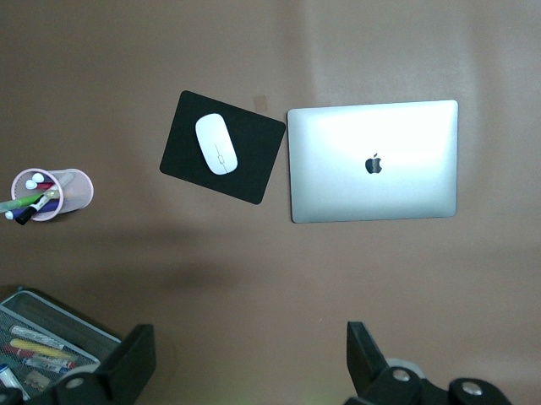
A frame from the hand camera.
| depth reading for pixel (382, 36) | 57.3 centimeters |
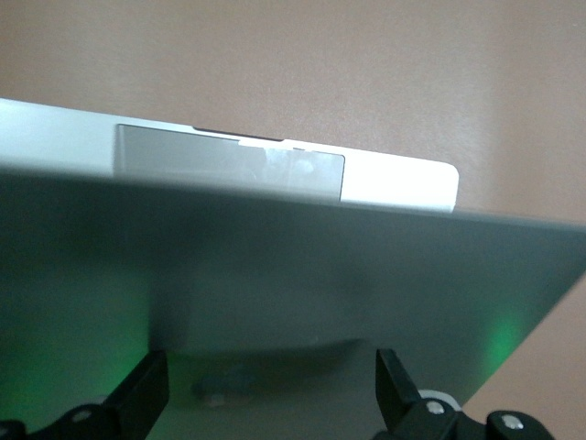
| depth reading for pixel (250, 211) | 11.3 centimeters |
